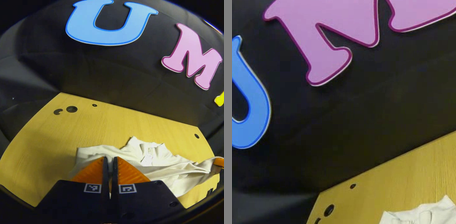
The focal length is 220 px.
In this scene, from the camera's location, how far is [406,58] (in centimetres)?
42.8

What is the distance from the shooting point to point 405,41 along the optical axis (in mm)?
409

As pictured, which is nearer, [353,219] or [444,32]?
[444,32]

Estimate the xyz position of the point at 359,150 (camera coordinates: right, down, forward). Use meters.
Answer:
(0.046, 0.126, 0.618)

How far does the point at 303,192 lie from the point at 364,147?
1.345 ft

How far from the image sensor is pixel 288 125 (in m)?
0.587

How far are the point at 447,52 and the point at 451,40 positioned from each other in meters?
0.032

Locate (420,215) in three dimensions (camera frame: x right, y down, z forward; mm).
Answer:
(131, 225, 338)

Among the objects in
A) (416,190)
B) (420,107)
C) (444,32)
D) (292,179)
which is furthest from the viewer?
(292,179)

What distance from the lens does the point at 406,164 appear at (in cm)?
56.4

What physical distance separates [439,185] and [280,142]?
1.585 feet

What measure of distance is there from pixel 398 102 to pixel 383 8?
25.8 cm

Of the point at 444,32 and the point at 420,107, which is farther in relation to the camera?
the point at 420,107

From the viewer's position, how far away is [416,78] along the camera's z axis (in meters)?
0.450

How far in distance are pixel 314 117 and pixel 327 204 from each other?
38.7 cm

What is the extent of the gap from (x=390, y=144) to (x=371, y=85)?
0.712 feet

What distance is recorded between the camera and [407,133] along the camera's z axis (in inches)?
21.77

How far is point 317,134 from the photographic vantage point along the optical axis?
1.958 feet

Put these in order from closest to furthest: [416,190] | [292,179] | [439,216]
[439,216]
[416,190]
[292,179]

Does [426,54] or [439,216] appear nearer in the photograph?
[439,216]

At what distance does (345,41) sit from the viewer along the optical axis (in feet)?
1.432

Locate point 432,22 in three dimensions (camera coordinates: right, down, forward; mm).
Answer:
(146, -212, 371)

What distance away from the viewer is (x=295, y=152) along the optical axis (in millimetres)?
656
